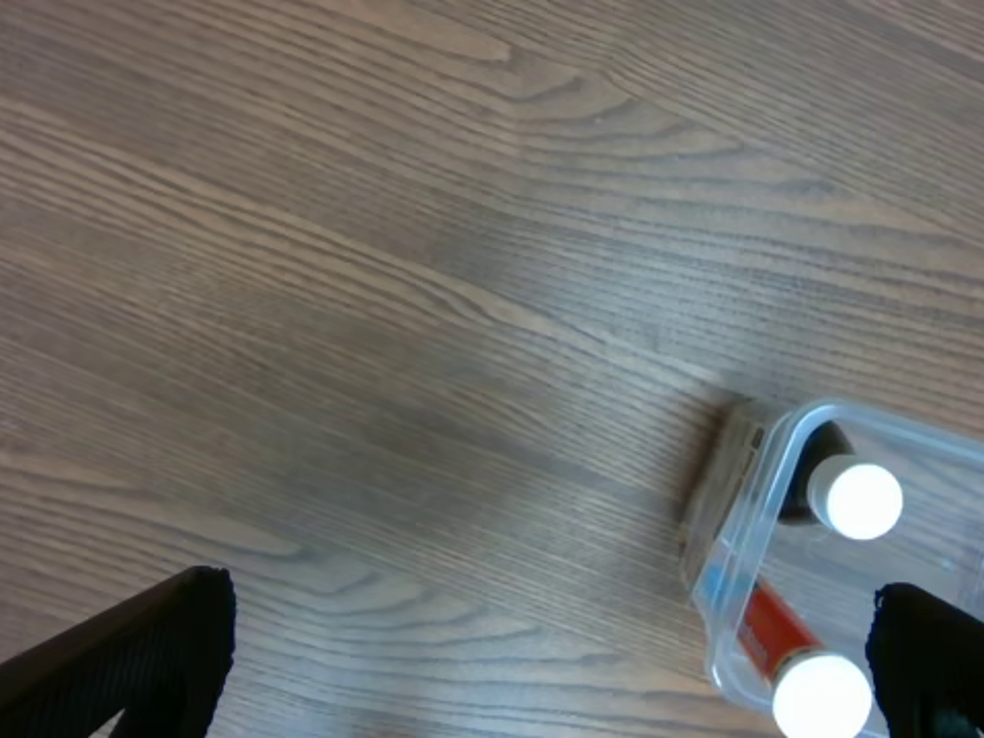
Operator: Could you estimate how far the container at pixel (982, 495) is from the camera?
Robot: about 37.6 cm
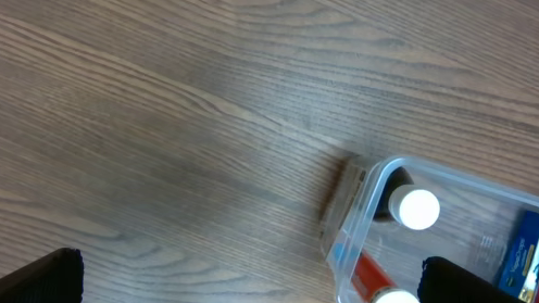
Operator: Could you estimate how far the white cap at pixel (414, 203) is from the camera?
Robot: about 24.8 cm
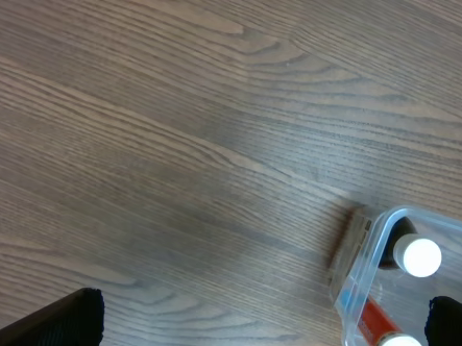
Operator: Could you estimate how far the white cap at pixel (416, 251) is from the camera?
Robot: about 25.0 cm
